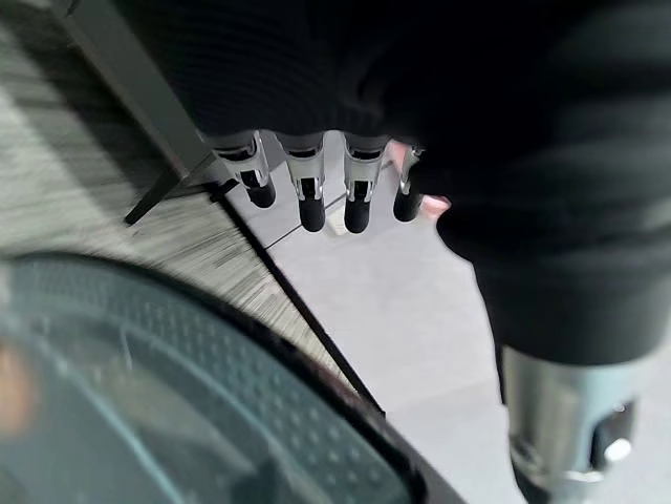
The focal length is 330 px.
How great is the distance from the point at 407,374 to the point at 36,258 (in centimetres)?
110.9

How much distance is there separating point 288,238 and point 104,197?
0.467m

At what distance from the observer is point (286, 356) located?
0.287 feet

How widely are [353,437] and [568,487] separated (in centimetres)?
4.9

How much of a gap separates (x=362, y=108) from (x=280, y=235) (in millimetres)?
976

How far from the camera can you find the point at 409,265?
0.991m

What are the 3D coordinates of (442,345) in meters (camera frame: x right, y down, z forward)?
(0.320, 0.241, 1.052)

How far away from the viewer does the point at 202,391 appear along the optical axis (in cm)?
8.6

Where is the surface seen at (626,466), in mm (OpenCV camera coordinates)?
(601, 416, 688)

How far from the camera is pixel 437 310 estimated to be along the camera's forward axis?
3.348ft

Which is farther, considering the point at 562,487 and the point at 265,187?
the point at 265,187

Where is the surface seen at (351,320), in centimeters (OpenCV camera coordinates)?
(2.7, 16.3, 106.9)

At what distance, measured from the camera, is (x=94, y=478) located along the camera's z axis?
7.9 centimetres

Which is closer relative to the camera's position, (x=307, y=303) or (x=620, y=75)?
(x=620, y=75)

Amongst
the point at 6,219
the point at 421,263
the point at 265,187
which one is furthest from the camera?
the point at 421,263

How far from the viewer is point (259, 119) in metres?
0.081

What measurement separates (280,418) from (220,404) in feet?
0.055

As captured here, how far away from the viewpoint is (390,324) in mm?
1055

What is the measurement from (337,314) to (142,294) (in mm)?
996

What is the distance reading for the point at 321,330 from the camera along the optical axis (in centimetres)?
109.8

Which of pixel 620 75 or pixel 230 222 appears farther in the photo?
pixel 230 222

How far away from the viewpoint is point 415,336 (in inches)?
41.58

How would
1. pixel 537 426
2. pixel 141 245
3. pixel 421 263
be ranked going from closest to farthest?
pixel 537 426 < pixel 141 245 < pixel 421 263
